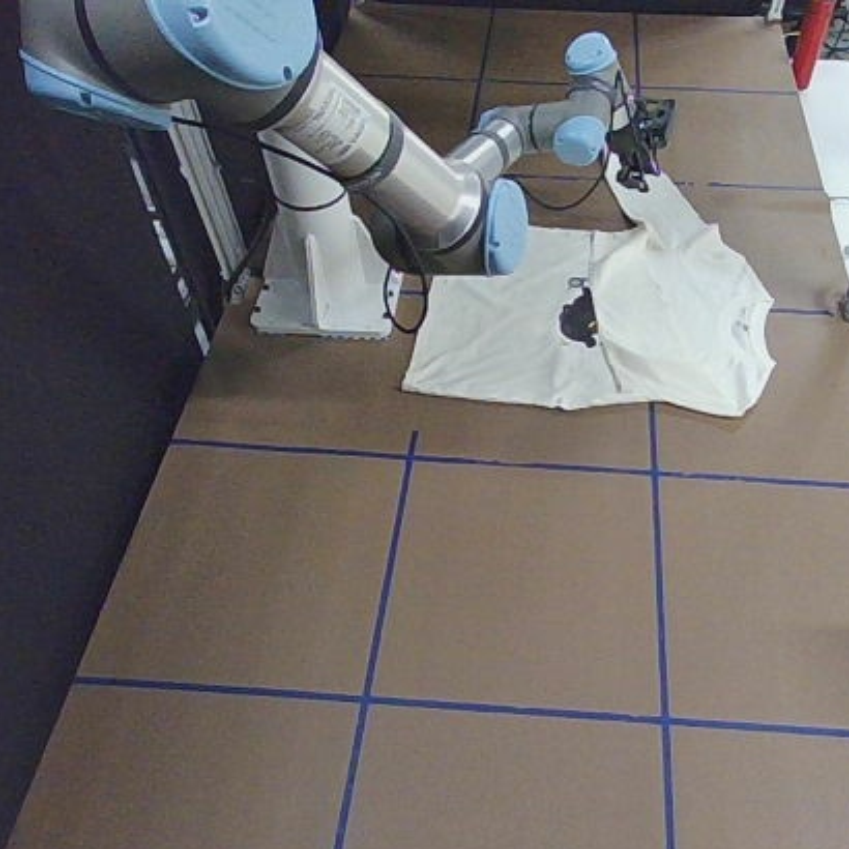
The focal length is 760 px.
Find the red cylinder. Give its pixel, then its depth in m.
(806, 54), 2.032 m
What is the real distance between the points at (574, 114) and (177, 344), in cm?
78.8
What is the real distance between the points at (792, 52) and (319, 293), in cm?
153.4
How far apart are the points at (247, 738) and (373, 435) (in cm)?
51.1
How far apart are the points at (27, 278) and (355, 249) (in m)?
0.56
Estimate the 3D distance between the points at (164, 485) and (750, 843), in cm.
99.3
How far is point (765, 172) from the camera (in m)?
1.72
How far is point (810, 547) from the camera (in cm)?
115.9
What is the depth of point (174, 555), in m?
1.15
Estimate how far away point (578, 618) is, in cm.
109.0
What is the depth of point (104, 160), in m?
1.07
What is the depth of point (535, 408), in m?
1.31
